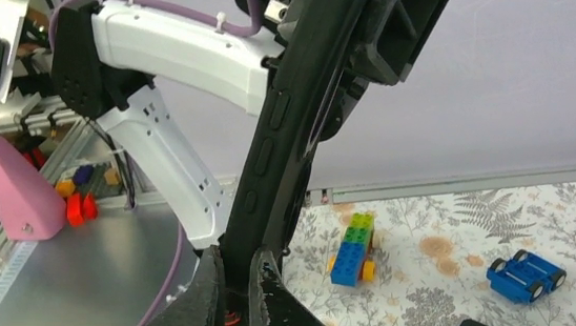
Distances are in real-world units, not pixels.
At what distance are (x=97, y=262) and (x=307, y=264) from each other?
0.368m

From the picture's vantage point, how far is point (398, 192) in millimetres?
819

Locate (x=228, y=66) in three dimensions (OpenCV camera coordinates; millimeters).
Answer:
(-49, -77, 371)

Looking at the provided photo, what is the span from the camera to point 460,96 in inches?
31.26

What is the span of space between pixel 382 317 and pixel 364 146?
0.349 meters

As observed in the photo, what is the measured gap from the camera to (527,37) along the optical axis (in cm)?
73.7

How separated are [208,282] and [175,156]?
0.411 meters

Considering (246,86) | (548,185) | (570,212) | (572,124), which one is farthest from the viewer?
(572,124)

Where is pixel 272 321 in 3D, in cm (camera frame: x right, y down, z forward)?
(-0.3, 3.0, 8.3)

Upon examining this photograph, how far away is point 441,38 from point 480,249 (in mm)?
324

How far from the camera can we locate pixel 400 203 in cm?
77.0

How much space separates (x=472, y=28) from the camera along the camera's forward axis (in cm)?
73.1

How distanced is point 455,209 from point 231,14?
0.464m

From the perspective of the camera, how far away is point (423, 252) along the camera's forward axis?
0.673 meters

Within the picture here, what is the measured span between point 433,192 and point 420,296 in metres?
0.238

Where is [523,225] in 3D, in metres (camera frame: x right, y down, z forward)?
(0.342, 0.093, 0.692)

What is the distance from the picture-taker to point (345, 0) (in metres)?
0.144

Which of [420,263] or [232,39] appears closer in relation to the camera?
[232,39]

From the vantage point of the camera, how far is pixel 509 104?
0.800 meters

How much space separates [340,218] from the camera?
760 mm

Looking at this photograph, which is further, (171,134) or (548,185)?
(548,185)

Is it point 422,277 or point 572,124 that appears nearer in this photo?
point 422,277

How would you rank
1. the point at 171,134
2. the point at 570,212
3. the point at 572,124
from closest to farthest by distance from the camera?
the point at 171,134 < the point at 570,212 < the point at 572,124
